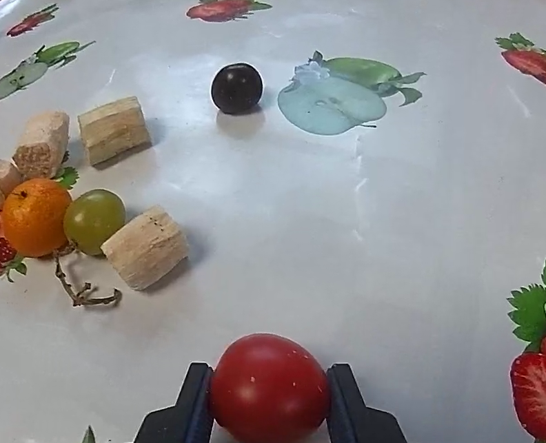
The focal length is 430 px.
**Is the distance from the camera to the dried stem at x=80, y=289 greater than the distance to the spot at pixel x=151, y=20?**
no

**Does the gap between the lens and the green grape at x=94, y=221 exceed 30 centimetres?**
no

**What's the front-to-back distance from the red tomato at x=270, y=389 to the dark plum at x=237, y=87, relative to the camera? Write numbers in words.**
twelve centimetres

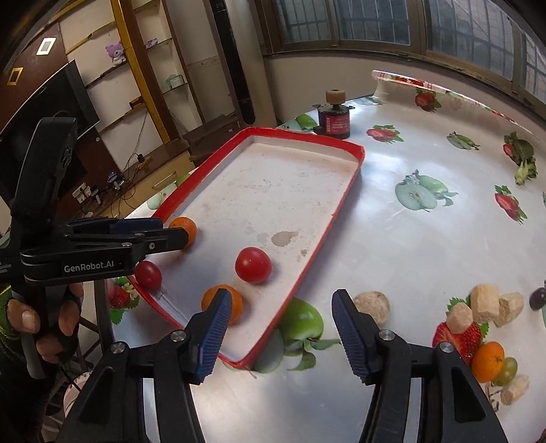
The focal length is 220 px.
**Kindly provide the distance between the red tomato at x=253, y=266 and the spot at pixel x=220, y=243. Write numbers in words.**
seven centimetres

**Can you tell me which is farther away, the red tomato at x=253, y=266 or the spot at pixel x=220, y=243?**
the spot at pixel x=220, y=243

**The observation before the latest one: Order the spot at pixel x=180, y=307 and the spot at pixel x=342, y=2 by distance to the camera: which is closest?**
the spot at pixel x=180, y=307

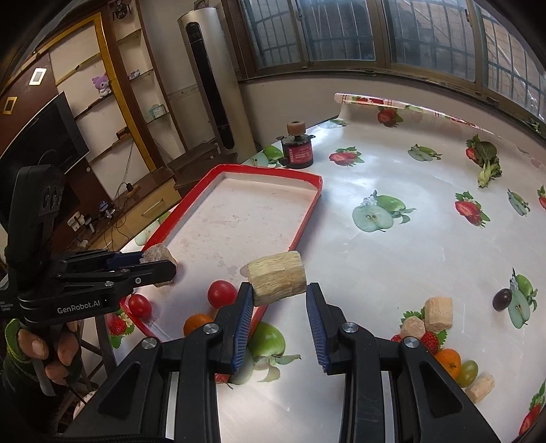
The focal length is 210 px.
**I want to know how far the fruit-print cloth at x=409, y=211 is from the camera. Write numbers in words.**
twenty-six centimetres

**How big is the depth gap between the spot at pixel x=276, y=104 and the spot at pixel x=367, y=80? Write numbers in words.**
sixty-six centimetres

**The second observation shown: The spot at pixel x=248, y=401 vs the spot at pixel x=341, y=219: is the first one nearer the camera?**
yes

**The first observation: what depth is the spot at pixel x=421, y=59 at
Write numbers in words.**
twenty-six centimetres

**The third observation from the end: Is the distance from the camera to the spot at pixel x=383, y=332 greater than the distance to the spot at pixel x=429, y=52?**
no

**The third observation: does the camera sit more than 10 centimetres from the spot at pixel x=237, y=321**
no

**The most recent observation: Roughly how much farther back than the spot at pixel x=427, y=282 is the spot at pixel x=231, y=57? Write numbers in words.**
one hundred twenty-one centimetres

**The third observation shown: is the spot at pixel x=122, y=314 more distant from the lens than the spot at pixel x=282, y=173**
no

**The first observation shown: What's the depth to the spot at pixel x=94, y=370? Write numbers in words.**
fourteen centimetres

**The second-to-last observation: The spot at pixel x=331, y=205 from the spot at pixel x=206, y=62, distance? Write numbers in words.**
two hundred fourteen centimetres

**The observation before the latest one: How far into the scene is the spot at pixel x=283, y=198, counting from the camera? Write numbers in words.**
twenty-six centimetres

